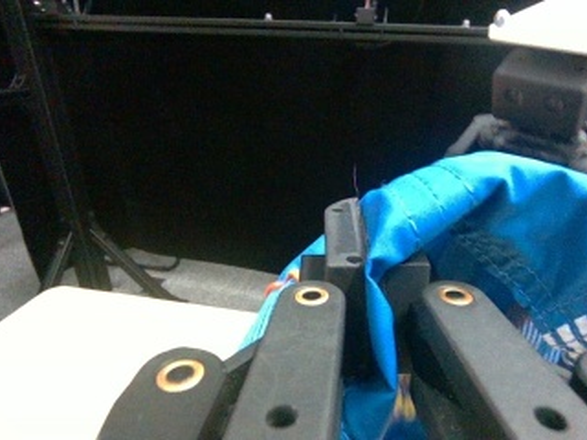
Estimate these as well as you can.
distance camera pixel column 127, row 191
Options: 1.58 m | 2.23 m
1.58 m
What's the distance from my viewpoint to pixel column 272, row 191?
Options: 5.97 m | 2.88 m | 1.39 m | 12.38 m
1.39 m
What's the camera's distance to pixel column 72, row 217?
Options: 1.42 m | 2.42 m
1.42 m
distance from pixel column 127, row 191 to pixel column 387, row 213?
Options: 1.63 m | 3.47 m | 7.38 m
1.63 m
Do you think pixel column 387, row 213 or pixel column 2, row 239 is closer to the camera?
Options: pixel column 2, row 239 | pixel column 387, row 213
pixel column 387, row 213
Find the distance between pixel column 200, row 165 and the camera.
Options: 0.87 m | 3.93 m | 2.38 m | 1.44 m
1.44 m
How far do you reckon pixel column 2, row 239 is from pixel column 200, row 165?
Options: 3.13 m | 0.87 m | 2.04 m | 1.33 m
1.33 m
